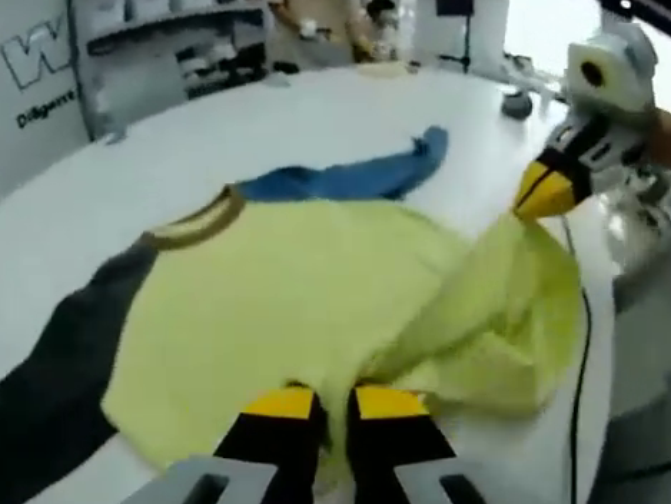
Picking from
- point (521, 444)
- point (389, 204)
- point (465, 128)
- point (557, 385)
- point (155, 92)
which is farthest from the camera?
point (155, 92)

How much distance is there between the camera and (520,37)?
3183 millimetres

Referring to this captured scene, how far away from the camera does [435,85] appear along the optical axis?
1.101m

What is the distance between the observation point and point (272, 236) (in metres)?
0.300

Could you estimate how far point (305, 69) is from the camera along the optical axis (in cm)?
138.0

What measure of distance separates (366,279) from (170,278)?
0.589 feet

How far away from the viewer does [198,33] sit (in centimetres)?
205.8

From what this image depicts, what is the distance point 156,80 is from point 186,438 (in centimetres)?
190.6

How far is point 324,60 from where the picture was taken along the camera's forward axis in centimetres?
139.4

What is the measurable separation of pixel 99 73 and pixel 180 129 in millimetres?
2057

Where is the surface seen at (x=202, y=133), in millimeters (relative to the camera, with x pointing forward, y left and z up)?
(588, 291, 259)

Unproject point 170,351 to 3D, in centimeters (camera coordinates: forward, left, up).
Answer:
(19.6, 12.3, -7.4)

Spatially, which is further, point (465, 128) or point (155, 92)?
point (155, 92)

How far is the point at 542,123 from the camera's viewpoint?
783 millimetres

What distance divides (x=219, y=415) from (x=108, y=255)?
9.82 inches

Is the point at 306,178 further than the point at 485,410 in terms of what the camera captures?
Yes

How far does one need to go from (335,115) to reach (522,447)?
2.249ft

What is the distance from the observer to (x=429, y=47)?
13.007 ft

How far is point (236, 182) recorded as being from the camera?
382 mm

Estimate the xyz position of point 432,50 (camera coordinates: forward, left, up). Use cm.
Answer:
(395.5, -157.6, 323.7)

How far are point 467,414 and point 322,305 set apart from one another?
0.135 meters

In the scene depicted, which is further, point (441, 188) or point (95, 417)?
point (441, 188)

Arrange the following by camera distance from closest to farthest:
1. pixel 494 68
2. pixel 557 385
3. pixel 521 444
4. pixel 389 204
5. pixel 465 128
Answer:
pixel 521 444 → pixel 557 385 → pixel 389 204 → pixel 465 128 → pixel 494 68
